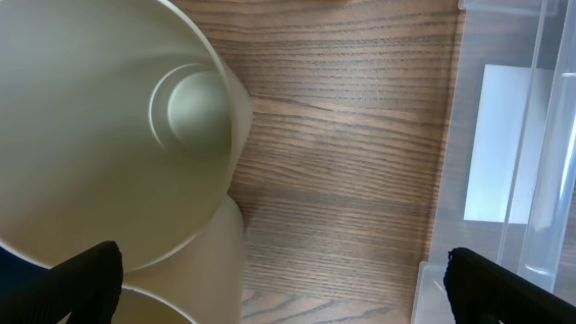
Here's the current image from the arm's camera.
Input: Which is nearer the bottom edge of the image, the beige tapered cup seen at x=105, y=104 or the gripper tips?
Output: The gripper tips.
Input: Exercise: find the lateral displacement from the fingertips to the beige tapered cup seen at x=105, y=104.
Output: Left: 9.9 cm.
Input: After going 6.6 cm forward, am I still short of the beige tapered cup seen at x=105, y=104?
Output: Yes.
